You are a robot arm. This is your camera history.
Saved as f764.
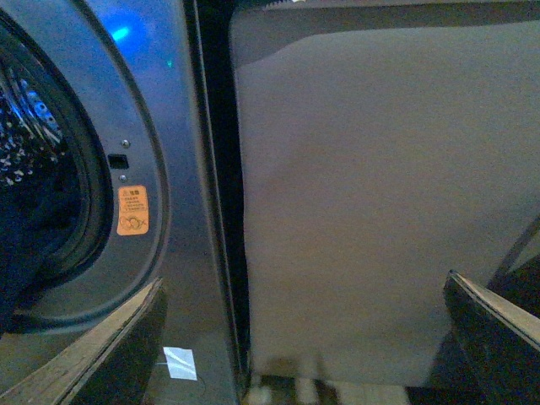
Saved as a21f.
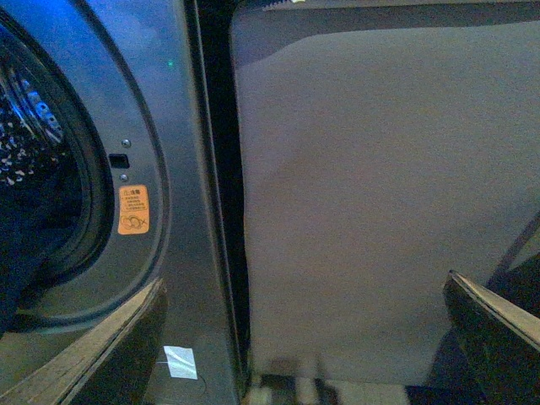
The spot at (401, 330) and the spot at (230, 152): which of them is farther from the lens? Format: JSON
{"value": "spot at (401, 330)"}

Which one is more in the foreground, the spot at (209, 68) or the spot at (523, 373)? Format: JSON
{"value": "spot at (523, 373)"}

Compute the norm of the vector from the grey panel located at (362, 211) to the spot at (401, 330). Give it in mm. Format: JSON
{"value_mm": 194}

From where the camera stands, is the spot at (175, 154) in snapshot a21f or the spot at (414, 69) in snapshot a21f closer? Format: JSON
{"value": "spot at (414, 69) in snapshot a21f"}

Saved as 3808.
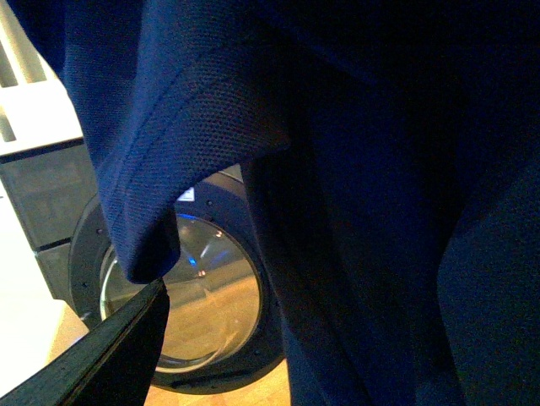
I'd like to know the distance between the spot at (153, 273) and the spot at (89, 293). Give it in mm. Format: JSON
{"value_mm": 523}

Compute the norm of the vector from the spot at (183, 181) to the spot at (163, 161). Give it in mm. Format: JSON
{"value_mm": 6}

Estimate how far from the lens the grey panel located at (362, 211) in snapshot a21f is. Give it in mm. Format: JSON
{"value_mm": 352}

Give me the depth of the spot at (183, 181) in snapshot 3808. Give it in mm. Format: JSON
{"value_mm": 64}

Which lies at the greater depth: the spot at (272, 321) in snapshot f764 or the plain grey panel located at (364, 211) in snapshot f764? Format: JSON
{"value": "spot at (272, 321) in snapshot f764"}

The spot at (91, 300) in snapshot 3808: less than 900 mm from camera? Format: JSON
{"value": true}

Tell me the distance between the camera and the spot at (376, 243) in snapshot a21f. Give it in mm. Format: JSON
{"value_mm": 370}

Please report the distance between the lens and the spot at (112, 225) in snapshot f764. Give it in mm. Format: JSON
{"value_mm": 373}

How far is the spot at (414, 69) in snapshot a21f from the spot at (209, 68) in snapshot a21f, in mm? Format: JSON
{"value_mm": 179}

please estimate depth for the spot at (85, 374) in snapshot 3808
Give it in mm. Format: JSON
{"value_mm": 63}

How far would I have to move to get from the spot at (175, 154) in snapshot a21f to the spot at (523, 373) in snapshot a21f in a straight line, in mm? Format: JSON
{"value_mm": 303}

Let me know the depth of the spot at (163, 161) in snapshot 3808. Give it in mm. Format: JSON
{"value_mm": 66}

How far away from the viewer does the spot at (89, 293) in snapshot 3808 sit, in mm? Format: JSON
{"value_mm": 534}

